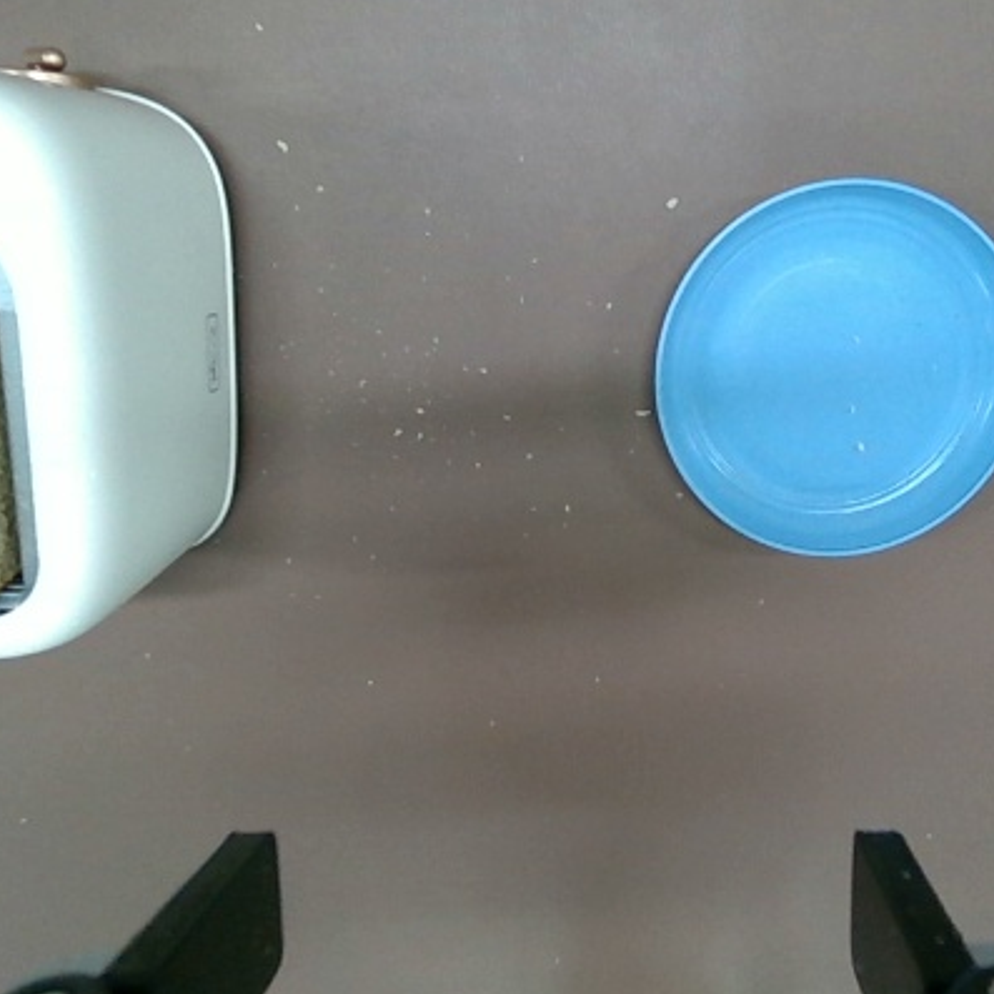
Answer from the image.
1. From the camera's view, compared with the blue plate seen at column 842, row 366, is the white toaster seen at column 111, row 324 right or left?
left
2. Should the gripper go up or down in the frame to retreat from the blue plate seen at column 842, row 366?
down
